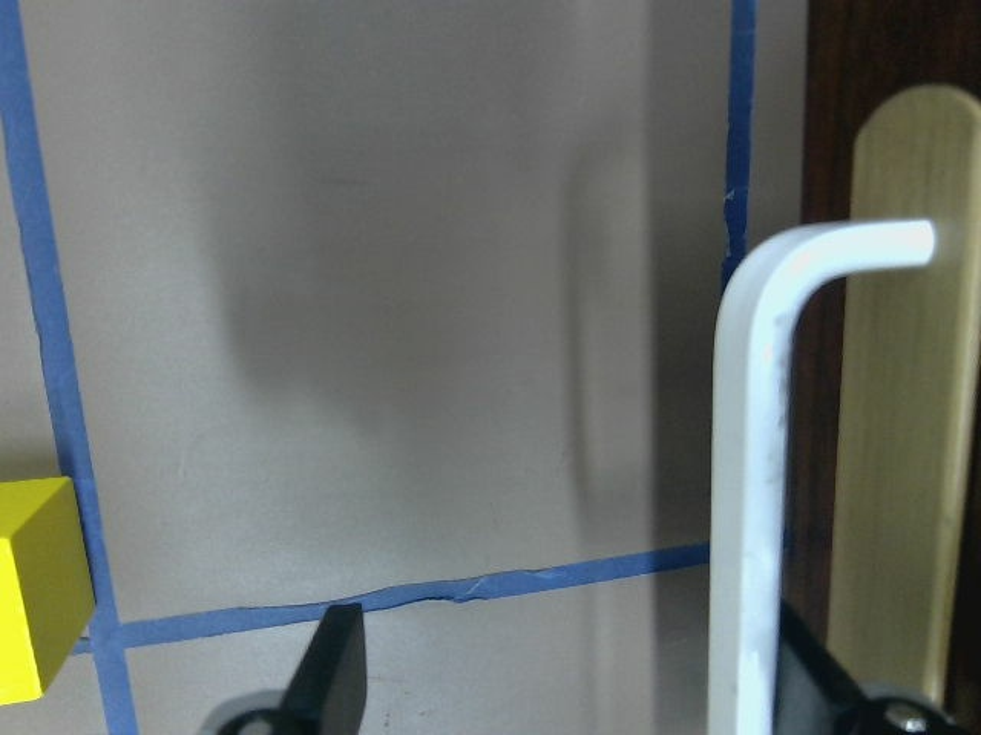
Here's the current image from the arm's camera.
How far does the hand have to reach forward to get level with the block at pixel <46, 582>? Around 50 mm to go.
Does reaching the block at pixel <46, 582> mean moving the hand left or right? Left.
